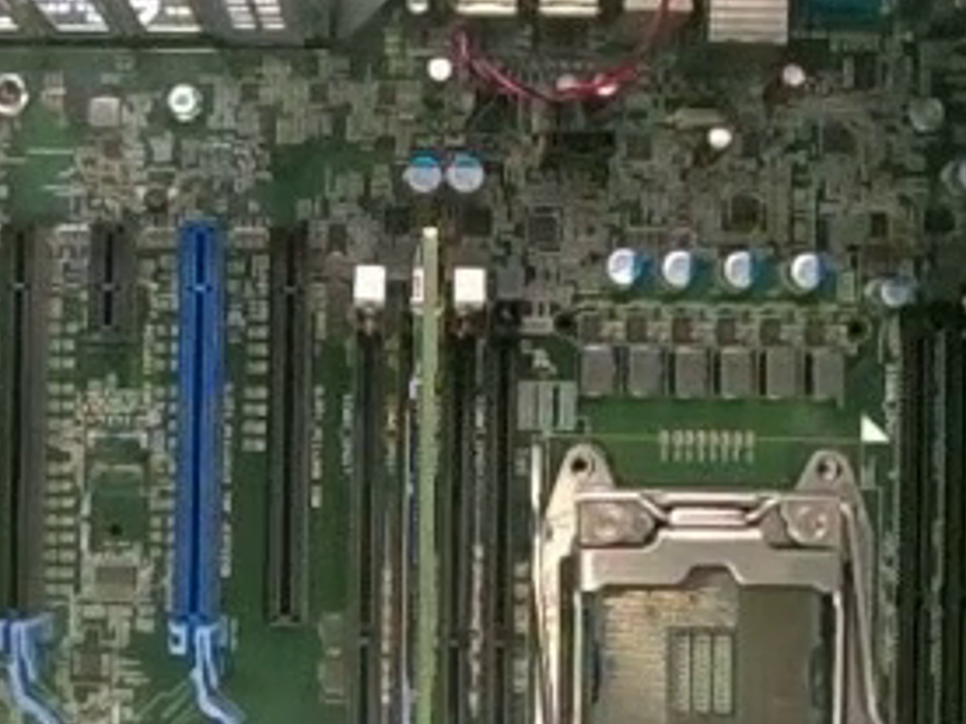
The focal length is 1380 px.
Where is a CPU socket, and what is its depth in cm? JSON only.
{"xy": [708, 708], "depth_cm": 31.3}
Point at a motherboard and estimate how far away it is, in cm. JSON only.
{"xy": [288, 473], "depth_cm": 31.4}
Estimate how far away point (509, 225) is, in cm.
31.8
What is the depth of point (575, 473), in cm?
31.6
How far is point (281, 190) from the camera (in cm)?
32.0
